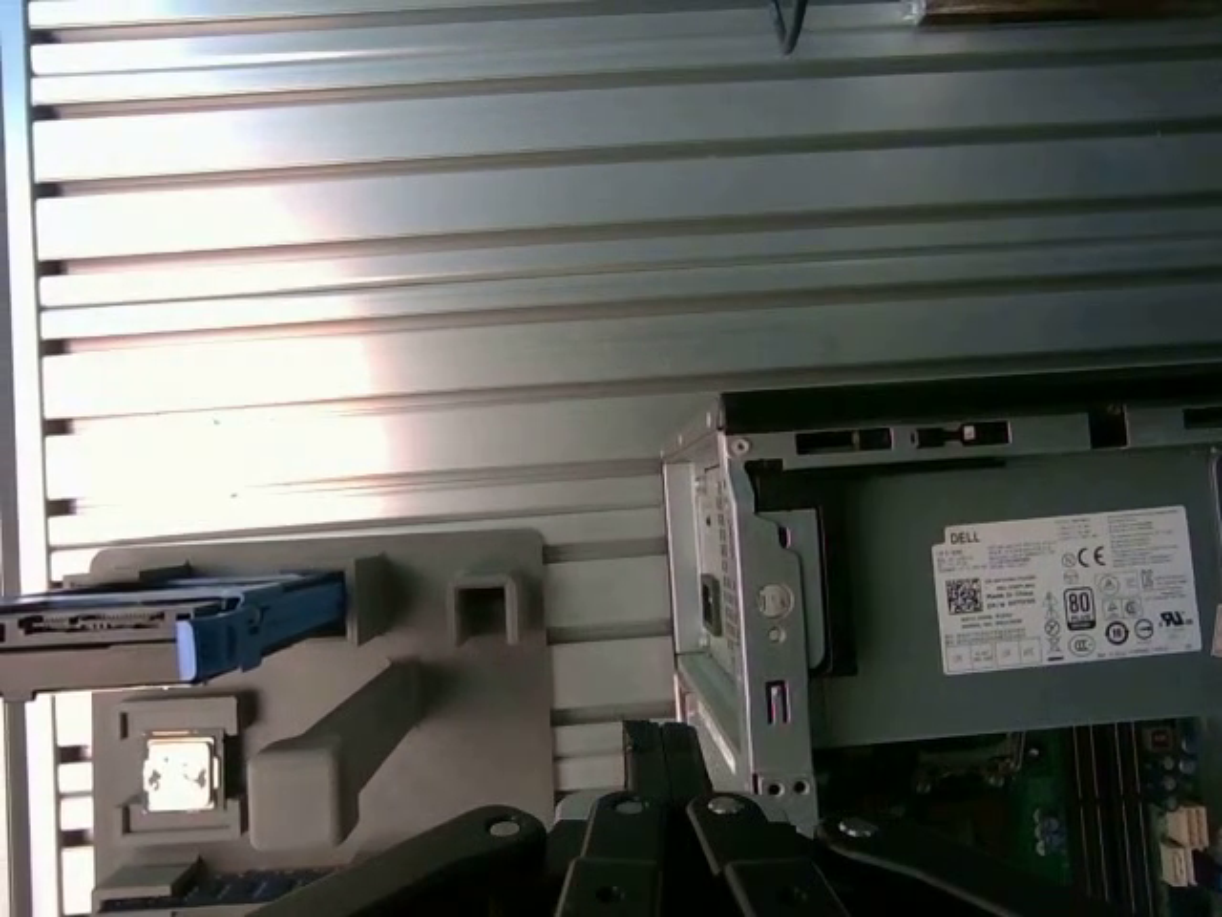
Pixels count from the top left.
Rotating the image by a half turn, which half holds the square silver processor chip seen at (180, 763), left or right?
right
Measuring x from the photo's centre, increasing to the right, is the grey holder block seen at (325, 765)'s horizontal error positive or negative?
negative
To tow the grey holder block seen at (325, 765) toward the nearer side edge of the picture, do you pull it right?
no
